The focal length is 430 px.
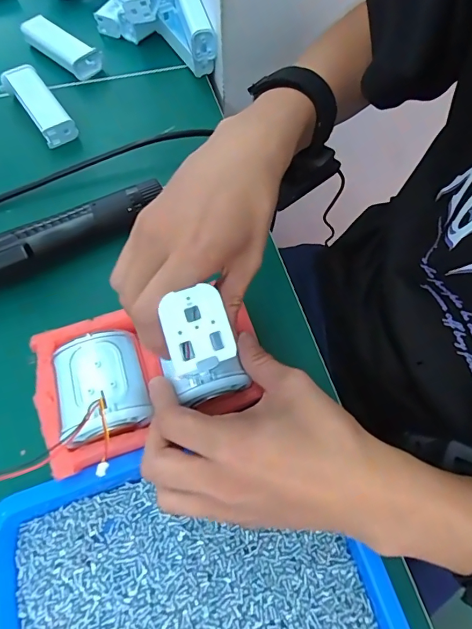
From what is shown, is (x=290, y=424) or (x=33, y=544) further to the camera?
(x=33, y=544)

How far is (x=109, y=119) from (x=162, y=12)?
14.6 cm

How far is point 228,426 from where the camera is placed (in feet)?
0.750

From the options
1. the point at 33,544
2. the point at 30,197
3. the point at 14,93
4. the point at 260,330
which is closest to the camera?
the point at 33,544

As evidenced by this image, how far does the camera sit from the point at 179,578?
28.5 centimetres

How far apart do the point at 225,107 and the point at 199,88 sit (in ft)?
0.168

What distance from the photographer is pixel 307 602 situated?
0.898 feet

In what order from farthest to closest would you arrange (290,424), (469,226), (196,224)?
(469,226) → (290,424) → (196,224)

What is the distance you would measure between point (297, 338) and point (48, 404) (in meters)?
0.182

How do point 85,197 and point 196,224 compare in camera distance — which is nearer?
point 196,224

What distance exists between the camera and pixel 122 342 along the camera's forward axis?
0.283 metres

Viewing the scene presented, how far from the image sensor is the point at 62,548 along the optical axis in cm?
28.9

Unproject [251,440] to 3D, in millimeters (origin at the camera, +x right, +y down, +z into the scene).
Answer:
(8, 60, 224)

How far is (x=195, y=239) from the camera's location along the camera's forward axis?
0.677ft

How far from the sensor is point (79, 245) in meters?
0.363

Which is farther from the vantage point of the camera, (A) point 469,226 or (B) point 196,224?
(A) point 469,226

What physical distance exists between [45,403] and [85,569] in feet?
0.327

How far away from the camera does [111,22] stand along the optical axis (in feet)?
1.562

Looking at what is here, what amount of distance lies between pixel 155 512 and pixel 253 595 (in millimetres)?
75

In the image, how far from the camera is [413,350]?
33.7 cm

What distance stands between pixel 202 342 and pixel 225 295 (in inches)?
2.87

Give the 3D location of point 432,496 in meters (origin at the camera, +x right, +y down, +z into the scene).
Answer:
(0.096, 0.086, 0.222)

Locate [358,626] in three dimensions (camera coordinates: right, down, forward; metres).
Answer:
(0.070, 0.172, 0.271)
